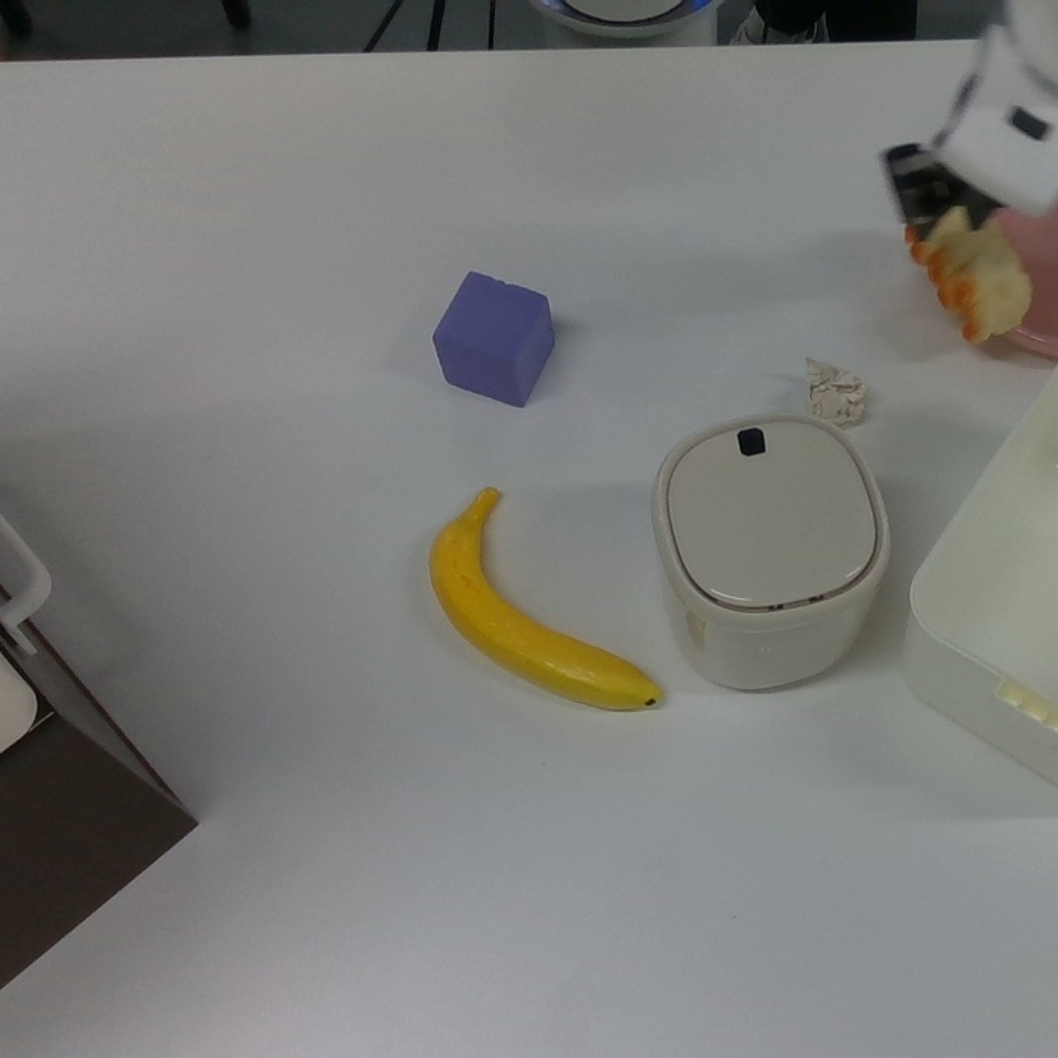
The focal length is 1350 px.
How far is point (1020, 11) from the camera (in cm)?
65.9
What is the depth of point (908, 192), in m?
0.796
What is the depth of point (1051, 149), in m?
0.671
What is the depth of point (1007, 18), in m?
0.672
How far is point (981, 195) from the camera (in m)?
0.872
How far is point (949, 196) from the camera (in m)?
0.817
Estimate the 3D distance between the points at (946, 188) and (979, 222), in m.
0.069
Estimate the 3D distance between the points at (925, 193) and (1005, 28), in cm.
16.9
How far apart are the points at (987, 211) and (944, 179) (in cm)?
6.0
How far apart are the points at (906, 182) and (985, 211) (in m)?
0.108
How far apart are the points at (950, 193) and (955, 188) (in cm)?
0.5
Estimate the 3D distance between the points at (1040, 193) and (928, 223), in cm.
18.8
